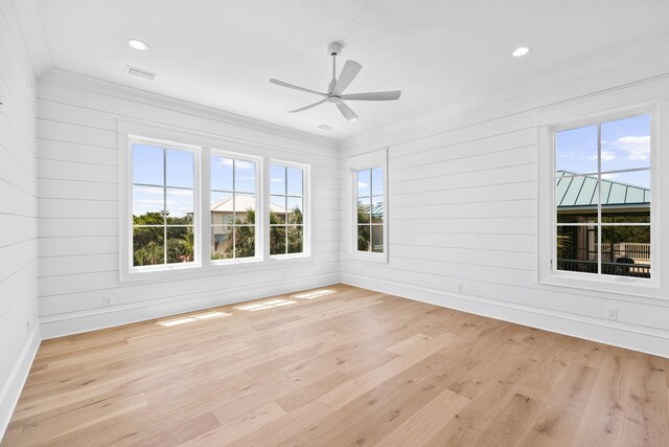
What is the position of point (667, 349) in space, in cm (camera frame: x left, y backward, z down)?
(-295, -270, 111)

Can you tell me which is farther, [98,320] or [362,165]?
[362,165]

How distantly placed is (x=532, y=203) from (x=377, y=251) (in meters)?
2.54

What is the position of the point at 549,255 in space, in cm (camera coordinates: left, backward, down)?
(-239, -339, 36)

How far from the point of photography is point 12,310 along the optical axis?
2.12 meters

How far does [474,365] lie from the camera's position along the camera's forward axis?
2564 mm

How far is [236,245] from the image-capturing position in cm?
471

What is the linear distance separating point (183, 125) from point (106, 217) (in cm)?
149

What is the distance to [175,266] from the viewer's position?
4070 millimetres

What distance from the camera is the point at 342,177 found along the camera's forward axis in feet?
19.5

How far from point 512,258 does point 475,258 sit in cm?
45

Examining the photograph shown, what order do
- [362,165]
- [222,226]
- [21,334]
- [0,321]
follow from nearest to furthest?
[0,321]
[21,334]
[222,226]
[362,165]

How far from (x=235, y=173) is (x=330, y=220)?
1987 millimetres

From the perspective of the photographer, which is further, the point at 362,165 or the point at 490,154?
the point at 362,165

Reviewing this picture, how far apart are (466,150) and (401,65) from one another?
1.57 meters

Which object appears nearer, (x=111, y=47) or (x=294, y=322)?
(x=111, y=47)

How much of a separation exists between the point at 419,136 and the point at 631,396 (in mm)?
3643

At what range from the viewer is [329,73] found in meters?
3.26

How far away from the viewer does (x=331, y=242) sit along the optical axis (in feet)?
19.2

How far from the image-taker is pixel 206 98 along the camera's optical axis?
13.0ft

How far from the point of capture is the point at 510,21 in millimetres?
2475

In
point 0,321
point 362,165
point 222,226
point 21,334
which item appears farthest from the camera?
point 362,165

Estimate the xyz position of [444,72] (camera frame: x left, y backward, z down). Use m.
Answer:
(-1.20, -3.32, -1.64)
